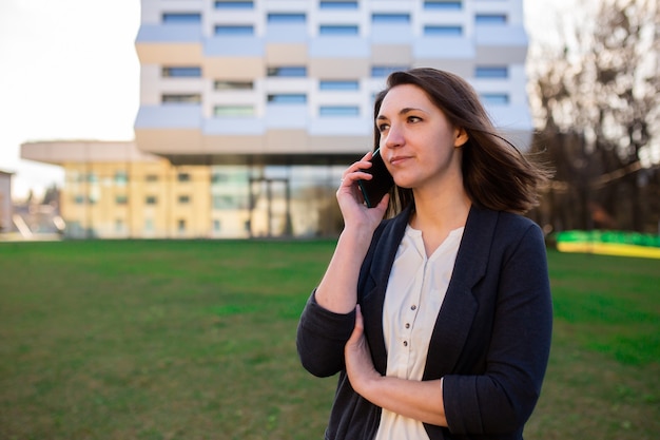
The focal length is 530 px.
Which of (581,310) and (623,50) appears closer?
(581,310)

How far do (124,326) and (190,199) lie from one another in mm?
30831

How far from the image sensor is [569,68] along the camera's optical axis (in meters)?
33.7

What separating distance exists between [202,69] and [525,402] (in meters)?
35.9

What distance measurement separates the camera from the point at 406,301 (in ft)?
5.89

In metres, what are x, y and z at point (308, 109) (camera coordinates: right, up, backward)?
(-1.40, 7.17, -34.50)

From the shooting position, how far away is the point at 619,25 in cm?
3212

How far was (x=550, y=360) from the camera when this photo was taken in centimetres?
683

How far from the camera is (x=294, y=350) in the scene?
7203 millimetres

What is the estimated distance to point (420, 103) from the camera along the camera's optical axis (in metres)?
1.78

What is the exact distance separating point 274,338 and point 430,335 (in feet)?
21.0

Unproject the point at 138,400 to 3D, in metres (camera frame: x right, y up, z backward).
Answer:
(-1.89, -1.78, -5.25)

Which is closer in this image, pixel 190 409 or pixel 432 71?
pixel 432 71

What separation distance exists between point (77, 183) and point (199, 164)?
30.9ft

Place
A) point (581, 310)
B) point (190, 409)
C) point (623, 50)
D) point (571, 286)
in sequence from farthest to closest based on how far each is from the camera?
point (623, 50) > point (571, 286) > point (581, 310) > point (190, 409)

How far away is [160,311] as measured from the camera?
31.9 feet

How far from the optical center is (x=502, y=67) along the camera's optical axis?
34.7 m

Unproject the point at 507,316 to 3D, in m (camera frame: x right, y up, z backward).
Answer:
(0.55, -0.30, -1.64)

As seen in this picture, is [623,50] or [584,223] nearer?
[623,50]

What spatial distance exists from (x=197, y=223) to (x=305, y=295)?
28.2m

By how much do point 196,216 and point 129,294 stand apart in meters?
27.1

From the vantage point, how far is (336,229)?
125 feet

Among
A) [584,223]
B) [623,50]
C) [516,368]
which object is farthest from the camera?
[584,223]
